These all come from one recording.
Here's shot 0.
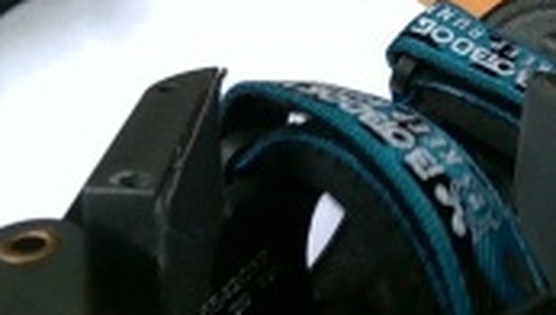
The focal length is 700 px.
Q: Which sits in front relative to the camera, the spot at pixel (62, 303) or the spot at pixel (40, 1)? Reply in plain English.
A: The spot at pixel (62, 303) is nearer.
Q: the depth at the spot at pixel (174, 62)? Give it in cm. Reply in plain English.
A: 24.8 cm, roughly.
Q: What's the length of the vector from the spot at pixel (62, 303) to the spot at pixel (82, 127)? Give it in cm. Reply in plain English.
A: About 19.2 cm apart.
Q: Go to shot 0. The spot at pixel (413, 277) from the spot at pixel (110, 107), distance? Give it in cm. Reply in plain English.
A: Best guess: 16.7 cm.
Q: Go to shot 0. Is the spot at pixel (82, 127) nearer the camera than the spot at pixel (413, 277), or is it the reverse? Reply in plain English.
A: The spot at pixel (413, 277) is closer.
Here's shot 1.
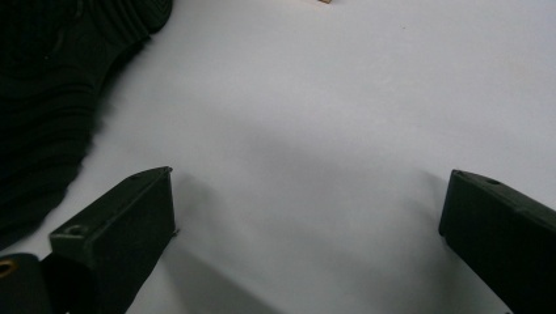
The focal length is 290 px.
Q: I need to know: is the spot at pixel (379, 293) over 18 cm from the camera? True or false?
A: False.
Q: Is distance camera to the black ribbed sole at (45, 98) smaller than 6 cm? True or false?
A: False.
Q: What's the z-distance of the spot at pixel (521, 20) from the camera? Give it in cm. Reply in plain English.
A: Depth: 14.8 cm.
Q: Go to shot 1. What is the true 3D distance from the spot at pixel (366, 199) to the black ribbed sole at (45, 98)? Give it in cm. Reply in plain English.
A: Looks like 11.3 cm.
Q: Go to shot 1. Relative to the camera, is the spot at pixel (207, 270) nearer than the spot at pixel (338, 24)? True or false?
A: True.
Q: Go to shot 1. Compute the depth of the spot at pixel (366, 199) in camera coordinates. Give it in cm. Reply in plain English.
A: Somewhere near 10.5 cm.
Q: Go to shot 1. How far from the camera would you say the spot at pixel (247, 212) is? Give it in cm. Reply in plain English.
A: 10.3 cm from the camera.
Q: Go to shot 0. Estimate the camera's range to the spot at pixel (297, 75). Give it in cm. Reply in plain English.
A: It's 22.9 cm away.
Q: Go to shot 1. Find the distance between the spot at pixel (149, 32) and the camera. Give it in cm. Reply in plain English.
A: Looks like 14.1 cm.
